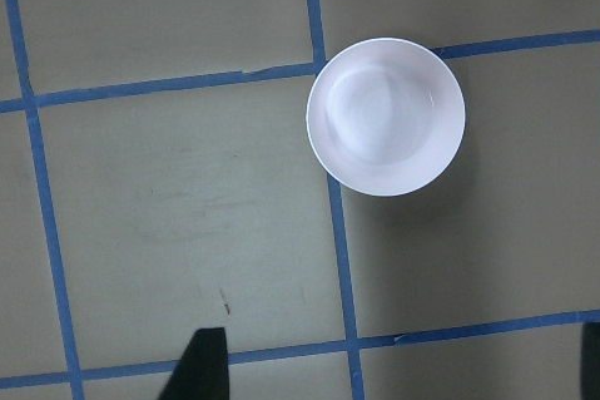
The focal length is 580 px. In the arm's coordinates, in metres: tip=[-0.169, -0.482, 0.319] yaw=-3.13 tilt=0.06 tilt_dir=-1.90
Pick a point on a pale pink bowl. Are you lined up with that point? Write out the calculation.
Pale pink bowl: at (383, 118)
Where the gripper would land: (367, 182)
Error right in the picture ≈ 0.016 m
Error up in the picture ≈ 0.048 m
Picture right, in the arm's axes = (cos(yaw), sin(yaw)) = (cos(-3.13), sin(-3.13)) = (-1.000, -0.012)
Picture up, in the arm's axes = (-sin(yaw), cos(yaw)) = (0.012, -1.000)
Move = error right × picture right + error up × picture up = 0.016 × (-1.000, -0.012) + 0.048 × (0.012, -1.000) = (-0.015, -0.048) m
Target = tip + move = (-0.169, -0.482) + (-0.015, -0.048) = (-0.184, -0.530) m
Length of the move = √((-0.015)² + (-0.048)²) = 0.050 m
Lined up (within 0.02 m)? 0.050 ≥ 0.02, so no
